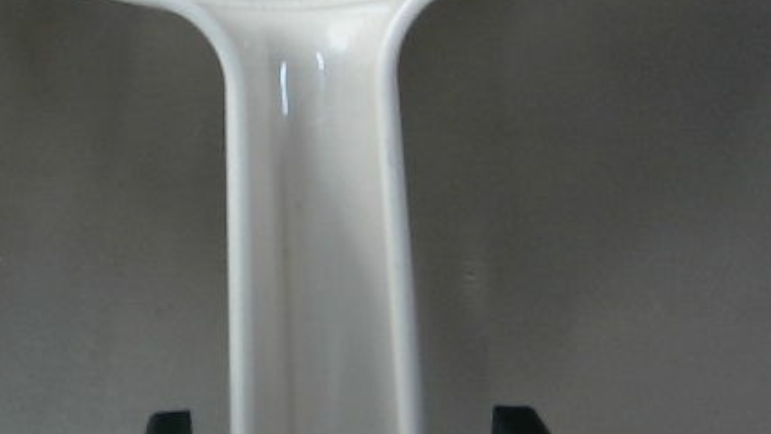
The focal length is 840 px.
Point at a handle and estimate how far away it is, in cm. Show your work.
Pixel: (323, 349)
Edge pixels: (231, 299), (411, 293)
Size in the image = sqrt((411 - 231)**2 + (299 - 293)**2) = 180 px
Physical size ~ 2.9 cm
Distance = focal length * physical size / size in the image = 840 * 2.9 / 180 = 13.5 cm
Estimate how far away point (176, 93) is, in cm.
21.4
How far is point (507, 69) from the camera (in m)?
0.208
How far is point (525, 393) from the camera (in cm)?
20.5
